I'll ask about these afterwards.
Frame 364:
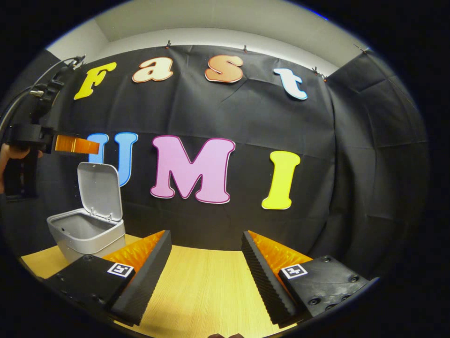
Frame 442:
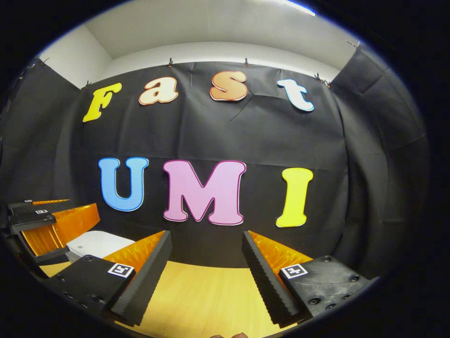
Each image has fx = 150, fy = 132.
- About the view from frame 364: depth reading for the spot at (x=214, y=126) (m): 0.65
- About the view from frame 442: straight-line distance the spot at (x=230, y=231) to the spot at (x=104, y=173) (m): 0.75
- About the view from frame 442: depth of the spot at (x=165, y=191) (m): 0.64
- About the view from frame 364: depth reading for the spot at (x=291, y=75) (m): 0.72
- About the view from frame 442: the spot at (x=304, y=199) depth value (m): 0.64
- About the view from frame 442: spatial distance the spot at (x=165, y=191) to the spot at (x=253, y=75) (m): 0.93
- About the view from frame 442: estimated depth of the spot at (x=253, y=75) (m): 0.76
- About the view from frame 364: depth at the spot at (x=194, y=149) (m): 0.63
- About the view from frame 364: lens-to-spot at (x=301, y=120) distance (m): 0.70
